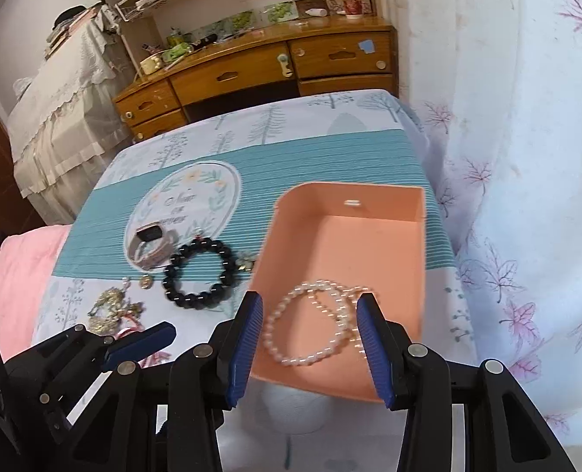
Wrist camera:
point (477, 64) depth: 26.5 cm
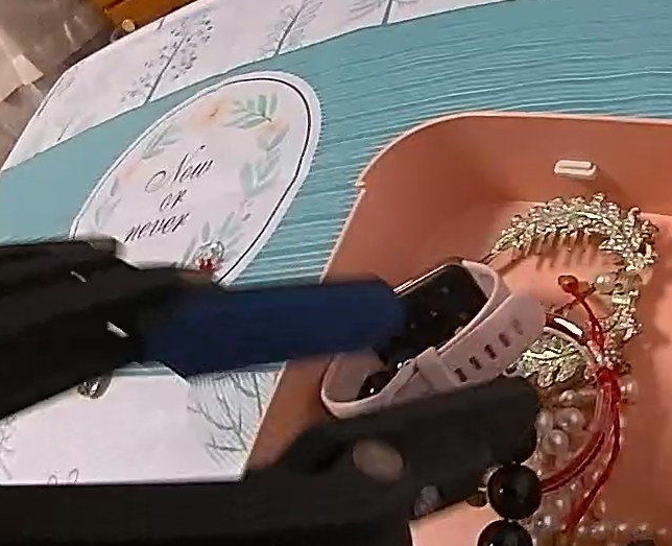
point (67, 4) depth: 122.0 cm
